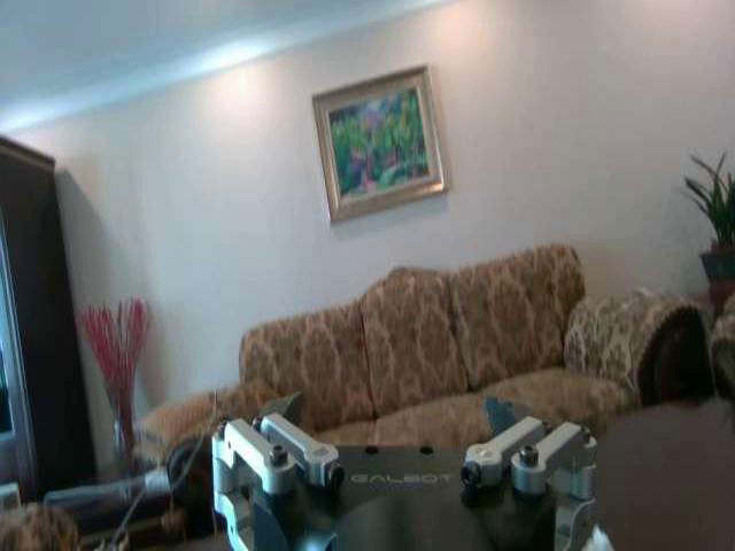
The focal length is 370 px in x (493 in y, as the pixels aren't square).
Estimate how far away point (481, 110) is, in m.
2.49
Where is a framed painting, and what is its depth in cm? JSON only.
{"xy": [384, 141], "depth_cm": 250.3}
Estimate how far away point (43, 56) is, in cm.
241.9
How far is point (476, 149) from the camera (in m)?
2.48
